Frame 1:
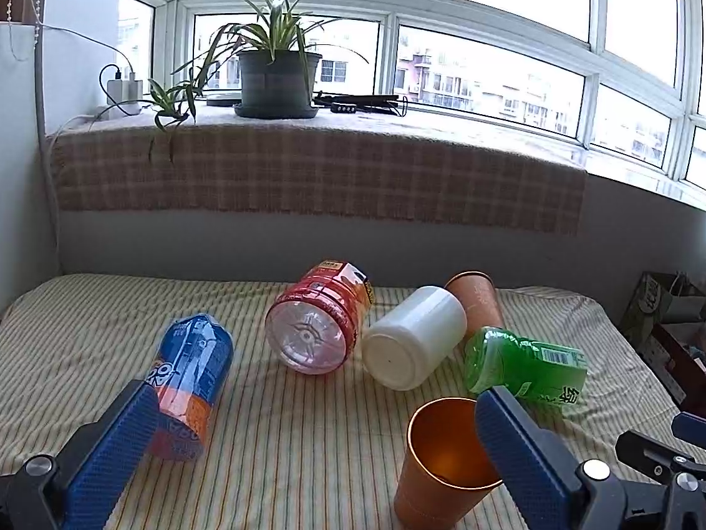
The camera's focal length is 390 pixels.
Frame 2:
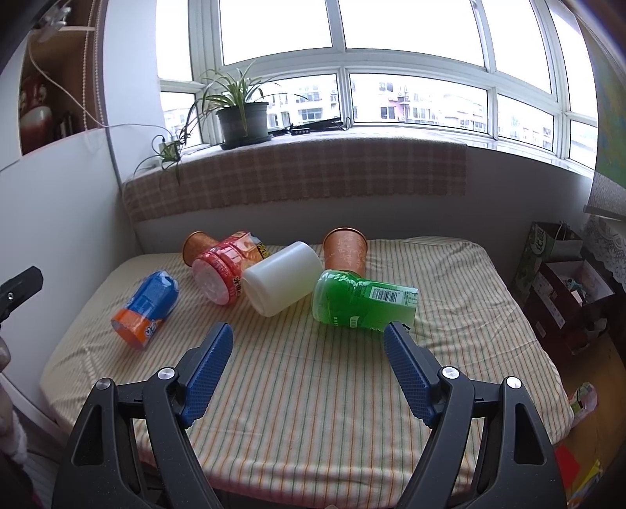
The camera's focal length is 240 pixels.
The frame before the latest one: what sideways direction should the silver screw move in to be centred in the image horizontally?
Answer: Right.
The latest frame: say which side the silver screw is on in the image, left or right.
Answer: Right.
